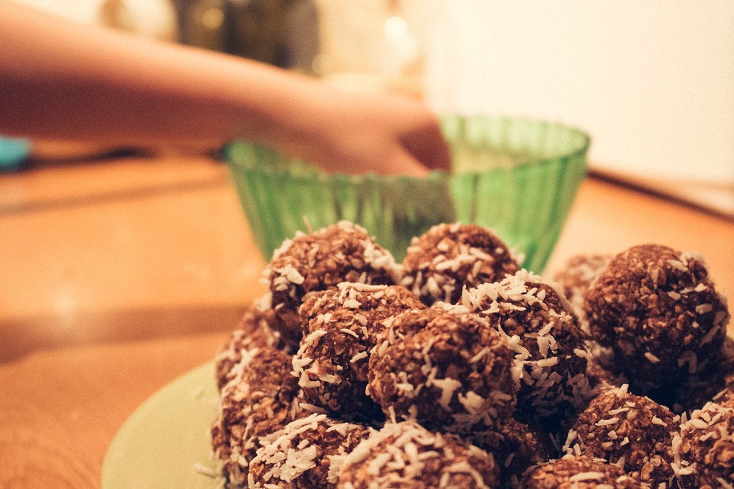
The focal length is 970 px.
Prompt: How far from the camera would you say the chocolate coconut ball located at x=442, y=369 is, in cm? A rough figure will do.
Response: 23 cm

Prompt: Find the true width of the chocolate coconut ball located at x=442, y=369. Answer in cm. A rough figure will do.
Response: 4 cm

